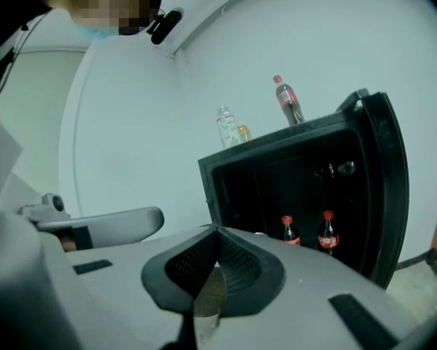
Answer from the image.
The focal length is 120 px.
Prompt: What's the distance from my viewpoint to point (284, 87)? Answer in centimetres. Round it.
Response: About 31 cm from the camera.

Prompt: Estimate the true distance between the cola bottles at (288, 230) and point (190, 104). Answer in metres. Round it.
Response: The distance is about 1.25 m.

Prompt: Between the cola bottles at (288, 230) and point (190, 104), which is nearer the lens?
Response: It looks like the cola bottles at (288, 230) is nearer.

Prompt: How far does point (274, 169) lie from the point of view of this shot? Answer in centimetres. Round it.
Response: 48 cm or so.

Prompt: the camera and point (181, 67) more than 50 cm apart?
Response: Yes

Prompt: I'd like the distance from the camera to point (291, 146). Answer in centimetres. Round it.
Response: Its depth is about 20 cm.

